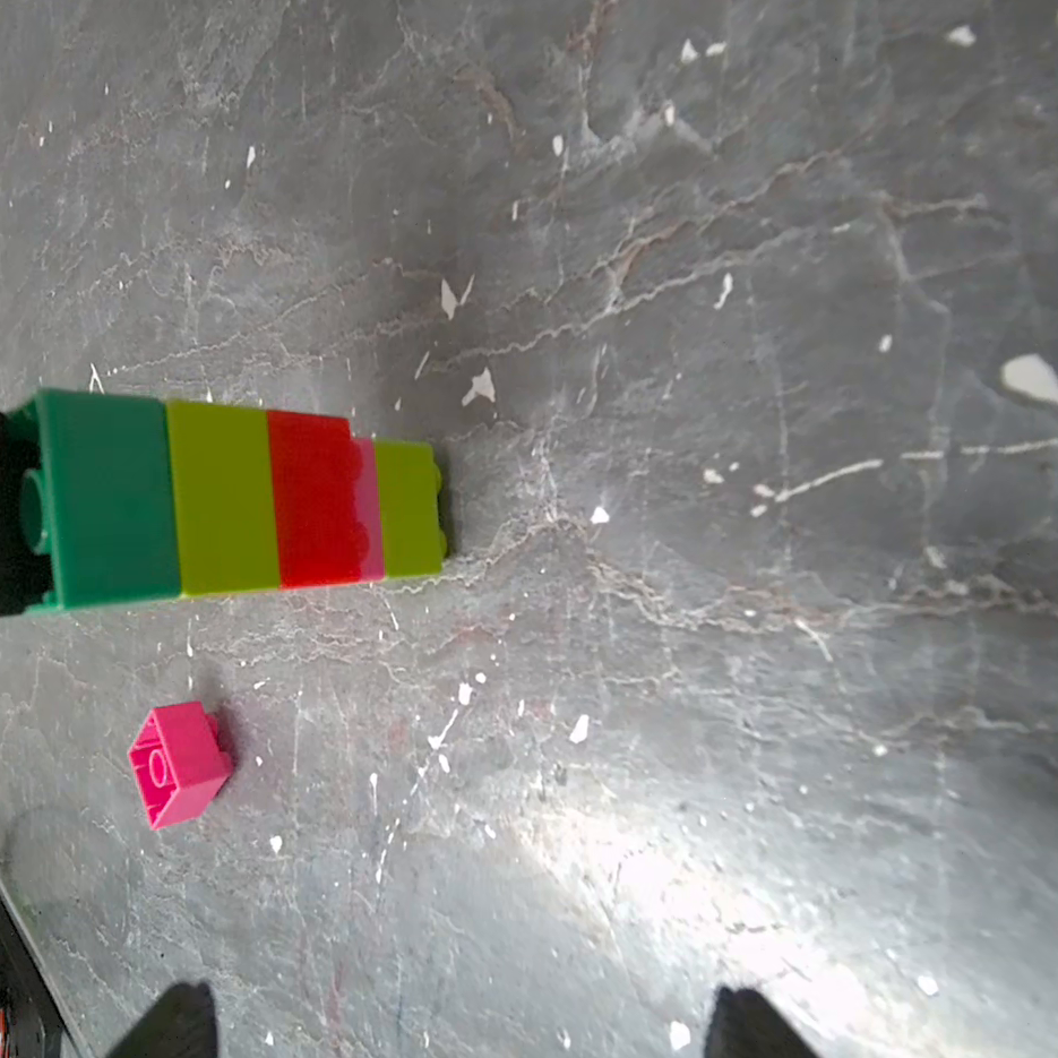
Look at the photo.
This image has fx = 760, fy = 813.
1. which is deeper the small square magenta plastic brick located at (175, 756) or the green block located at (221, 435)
The small square magenta plastic brick
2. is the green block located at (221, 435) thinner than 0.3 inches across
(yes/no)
No
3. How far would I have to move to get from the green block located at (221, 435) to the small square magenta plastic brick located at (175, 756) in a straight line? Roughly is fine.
Approximately 7 inches
